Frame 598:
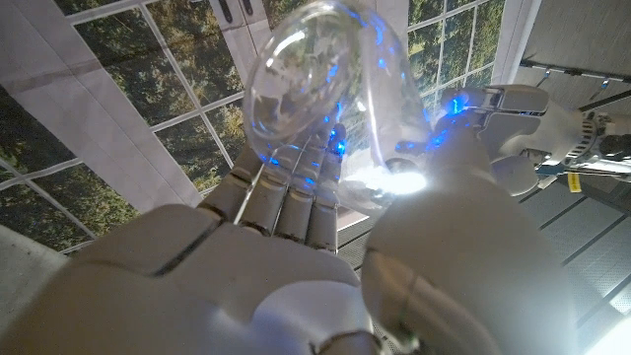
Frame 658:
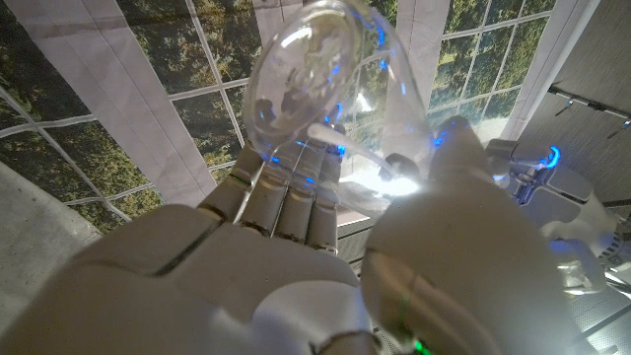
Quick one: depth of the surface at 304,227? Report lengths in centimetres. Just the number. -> 10.9
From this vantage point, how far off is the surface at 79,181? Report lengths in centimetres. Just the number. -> 55.2
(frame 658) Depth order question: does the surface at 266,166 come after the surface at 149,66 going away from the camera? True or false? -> false
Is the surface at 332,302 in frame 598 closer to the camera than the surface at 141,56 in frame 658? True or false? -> true
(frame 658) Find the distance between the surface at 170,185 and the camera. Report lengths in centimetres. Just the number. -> 63.1
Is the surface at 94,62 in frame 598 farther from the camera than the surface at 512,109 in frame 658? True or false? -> false
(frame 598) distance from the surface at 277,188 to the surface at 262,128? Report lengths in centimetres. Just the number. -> 2.9
